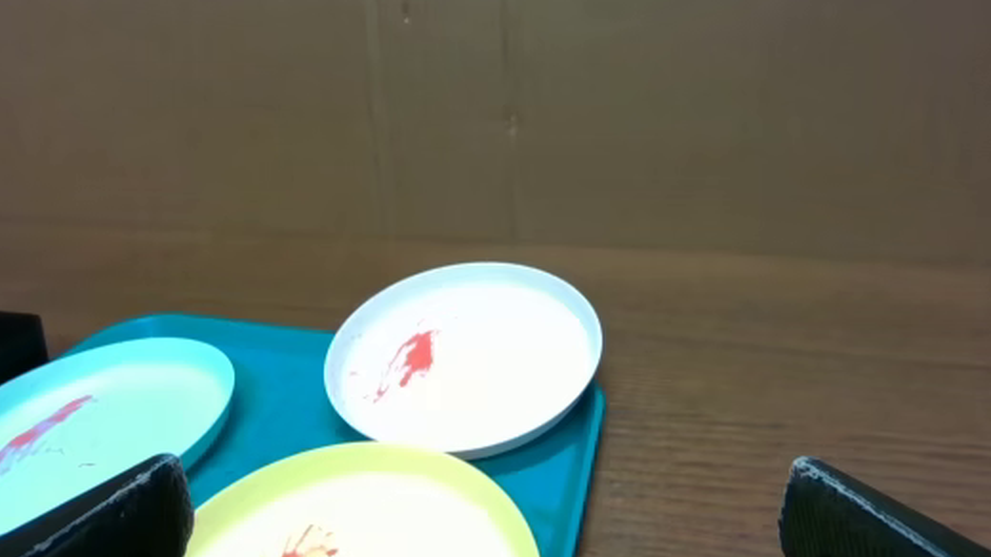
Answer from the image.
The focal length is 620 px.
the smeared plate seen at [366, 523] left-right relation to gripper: left
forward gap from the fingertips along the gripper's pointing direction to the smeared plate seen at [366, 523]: 6 inches
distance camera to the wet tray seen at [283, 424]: 16 inches
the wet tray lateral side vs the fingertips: left
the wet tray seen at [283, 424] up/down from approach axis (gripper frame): 8 inches down
